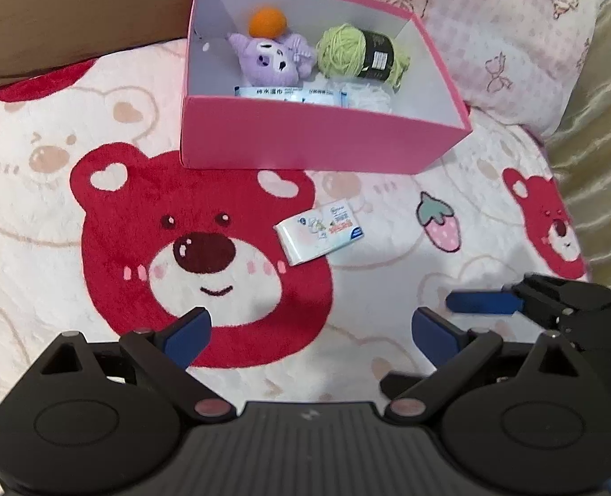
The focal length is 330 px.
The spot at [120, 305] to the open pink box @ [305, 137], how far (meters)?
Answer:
0.215 meters
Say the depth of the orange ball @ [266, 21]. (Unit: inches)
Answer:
12.7 inches
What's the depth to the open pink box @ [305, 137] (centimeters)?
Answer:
28.3 centimeters
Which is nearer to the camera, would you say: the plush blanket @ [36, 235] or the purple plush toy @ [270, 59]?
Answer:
The plush blanket
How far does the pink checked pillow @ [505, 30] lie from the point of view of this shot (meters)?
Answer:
0.382 meters
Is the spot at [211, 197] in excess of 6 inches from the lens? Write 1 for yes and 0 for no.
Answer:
1
